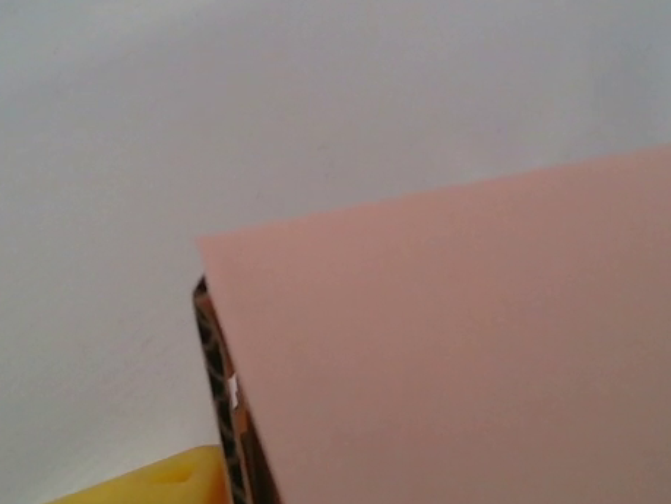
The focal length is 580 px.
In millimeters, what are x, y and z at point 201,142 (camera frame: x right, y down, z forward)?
(-43, -35, 180)

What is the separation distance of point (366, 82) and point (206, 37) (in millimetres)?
57

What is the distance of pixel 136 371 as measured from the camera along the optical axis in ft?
0.514

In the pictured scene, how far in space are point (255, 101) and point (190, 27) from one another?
1.30 inches

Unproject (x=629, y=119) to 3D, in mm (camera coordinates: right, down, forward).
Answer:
(118, -54, 243)

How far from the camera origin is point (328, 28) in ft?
0.675

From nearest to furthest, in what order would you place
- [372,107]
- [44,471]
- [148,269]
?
[44,471]
[148,269]
[372,107]

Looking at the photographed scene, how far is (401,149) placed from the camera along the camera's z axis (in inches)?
8.01

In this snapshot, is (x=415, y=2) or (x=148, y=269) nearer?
(x=148, y=269)

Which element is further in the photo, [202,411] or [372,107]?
[372,107]

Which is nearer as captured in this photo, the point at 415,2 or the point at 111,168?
the point at 111,168

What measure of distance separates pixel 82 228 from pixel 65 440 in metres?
0.059

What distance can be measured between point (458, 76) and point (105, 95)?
0.417 feet

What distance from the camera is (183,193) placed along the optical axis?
17.4cm

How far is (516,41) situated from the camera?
23.4 cm

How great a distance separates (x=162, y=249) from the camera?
6.59 inches

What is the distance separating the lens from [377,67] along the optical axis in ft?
0.685

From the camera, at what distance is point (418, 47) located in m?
0.217

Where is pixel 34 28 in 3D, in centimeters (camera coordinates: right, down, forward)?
(-9.4, -7.0, 17.0)

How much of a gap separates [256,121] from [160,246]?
0.053 meters

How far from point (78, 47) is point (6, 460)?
0.123 meters

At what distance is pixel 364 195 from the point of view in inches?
7.66

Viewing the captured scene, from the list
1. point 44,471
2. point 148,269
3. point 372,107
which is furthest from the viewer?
point 372,107
